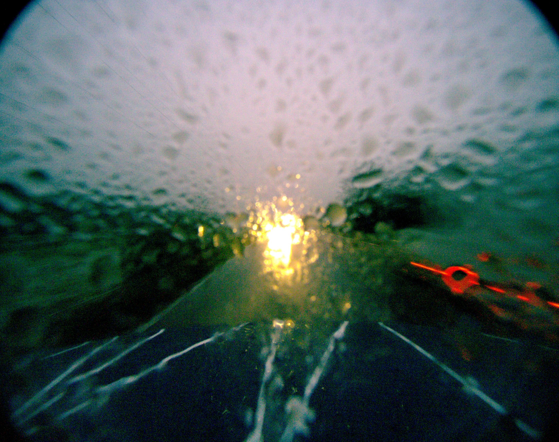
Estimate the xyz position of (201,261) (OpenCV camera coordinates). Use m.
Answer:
(-2.99, 1.47, 7.45)

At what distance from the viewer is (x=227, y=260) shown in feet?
28.5

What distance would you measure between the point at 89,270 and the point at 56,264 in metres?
8.21

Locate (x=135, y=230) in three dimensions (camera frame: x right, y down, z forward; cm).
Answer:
(-679, 33, 916)

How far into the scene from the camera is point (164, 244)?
422 inches

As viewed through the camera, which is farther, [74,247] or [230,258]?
[74,247]

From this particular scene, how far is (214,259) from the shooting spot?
27.9 feet

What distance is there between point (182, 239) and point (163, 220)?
2.17 meters

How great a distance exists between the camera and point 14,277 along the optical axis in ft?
62.3

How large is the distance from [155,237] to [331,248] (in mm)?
9420

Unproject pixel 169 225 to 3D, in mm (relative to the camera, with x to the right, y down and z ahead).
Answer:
(-6615, 128, 11662)

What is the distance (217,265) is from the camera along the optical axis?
7.69 metres

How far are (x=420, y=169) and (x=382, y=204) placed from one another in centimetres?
546

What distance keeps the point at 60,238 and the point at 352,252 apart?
84.0 m

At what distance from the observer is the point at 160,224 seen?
1087 centimetres

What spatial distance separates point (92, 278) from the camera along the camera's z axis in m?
18.2

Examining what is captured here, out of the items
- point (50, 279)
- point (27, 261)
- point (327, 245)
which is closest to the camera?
point (327, 245)

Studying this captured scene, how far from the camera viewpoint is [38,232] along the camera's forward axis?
78754 millimetres

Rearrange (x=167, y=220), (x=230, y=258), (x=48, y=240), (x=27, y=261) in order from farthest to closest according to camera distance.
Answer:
(x=48, y=240), (x=27, y=261), (x=167, y=220), (x=230, y=258)

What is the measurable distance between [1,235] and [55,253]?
67.3 meters

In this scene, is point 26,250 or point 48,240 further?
point 48,240

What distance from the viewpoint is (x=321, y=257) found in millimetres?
8934

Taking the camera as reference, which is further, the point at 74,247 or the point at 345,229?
the point at 74,247
